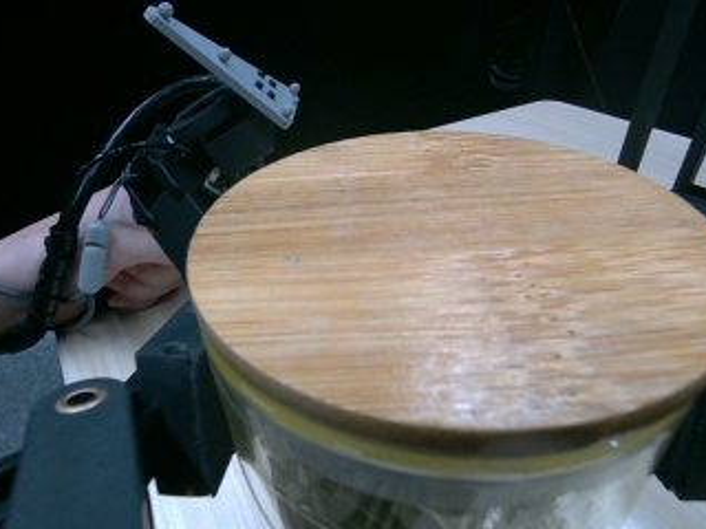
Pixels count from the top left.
[request] what is distance of the spot at pixel (x=373, y=265) to the camera
Use cm. Number only.
[reply] 6.6
[request] what is distance of the spot at pixel (x=649, y=228) to the camera
Use cm. Number only.
[reply] 7.2
[request] what is distance of the spot at pixel (x=175, y=422) to the camera
Use cm. Number only.
[reply] 7.8
[request] what is distance of the spot at pixel (x=568, y=287) to the camera
Use cm. Number only.
[reply] 6.1
[request] what is distance of the spot at pixel (x=109, y=333) to the camera
Use cm. Number only.
[reply] 27.7
[request] what is distance of the spot at pixel (x=153, y=320) to the camera
Use cm. Number only.
[reply] 28.5
[request] Now find how far the spot at pixel (x=373, y=265) is from the spot at pixel (x=568, y=287). Use cm. Number only.
[reply] 2.6
